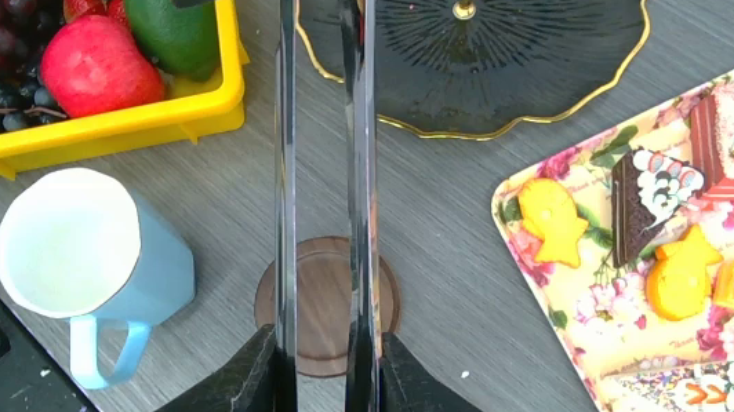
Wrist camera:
- Is the gripper positioned right of where the fruit crate near (207, 108) is? Return a boolean.
- true
- Would moving right or moving left take the gripper toward the flowered tray near (598, 310)?
- right
- With the flowered tray near (598, 310) as the fixed target, is the fruit crate near (207, 108) moved down or up in the image?
- down
